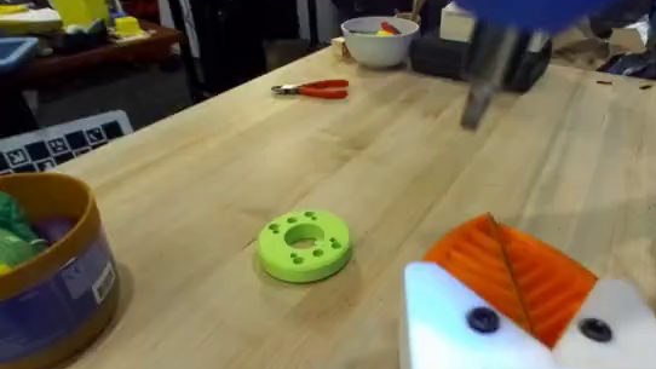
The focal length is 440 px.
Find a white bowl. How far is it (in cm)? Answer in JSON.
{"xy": [378, 44], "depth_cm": 81.5}
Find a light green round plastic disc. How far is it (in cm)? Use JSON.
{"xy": [304, 244], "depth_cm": 43.3}
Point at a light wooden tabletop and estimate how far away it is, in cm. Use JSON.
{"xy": [400, 146], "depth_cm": 61.2}
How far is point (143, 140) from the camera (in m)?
0.620
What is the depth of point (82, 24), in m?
1.368
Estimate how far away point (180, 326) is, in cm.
35.8
